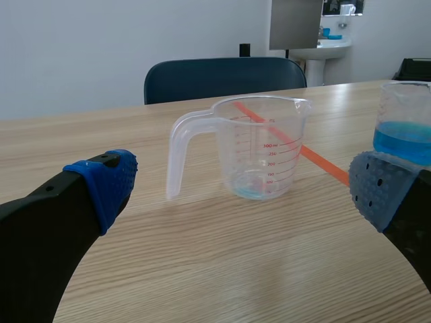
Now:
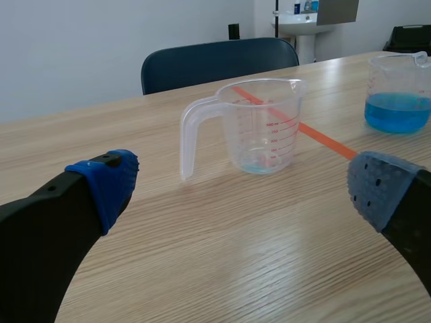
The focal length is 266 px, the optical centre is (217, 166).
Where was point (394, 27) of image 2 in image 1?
[404, 59]
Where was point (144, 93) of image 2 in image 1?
[145, 102]
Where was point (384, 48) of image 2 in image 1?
[393, 78]
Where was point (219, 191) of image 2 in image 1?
[205, 215]
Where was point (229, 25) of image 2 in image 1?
[241, 45]
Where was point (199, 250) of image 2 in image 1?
[171, 286]
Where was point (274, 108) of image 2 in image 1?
[273, 127]
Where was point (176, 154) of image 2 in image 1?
[166, 169]
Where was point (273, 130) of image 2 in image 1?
[271, 152]
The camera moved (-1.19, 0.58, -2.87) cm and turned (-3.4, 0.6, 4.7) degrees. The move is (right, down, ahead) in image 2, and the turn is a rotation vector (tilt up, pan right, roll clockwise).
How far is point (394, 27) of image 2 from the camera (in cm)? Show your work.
In image 1: (404, 59)
Lens distortion: small
Without the rotation = (404, 59) rotated by (3.4, -0.6, -4.7) degrees = (395, 26)
Shift in x = 395 − 394 = 1 px, too small to triangulate
Depth by eye ≈ 214.5 cm
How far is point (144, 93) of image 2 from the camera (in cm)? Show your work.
In image 1: (145, 102)
Lens distortion: small
Without the rotation = (145, 102) rotated by (3.4, -0.6, -4.7) degrees = (135, 91)
Shift in x = 135 − 144 = -9 px, too small to triangulate
Depth by eye ≈ 66.8 cm
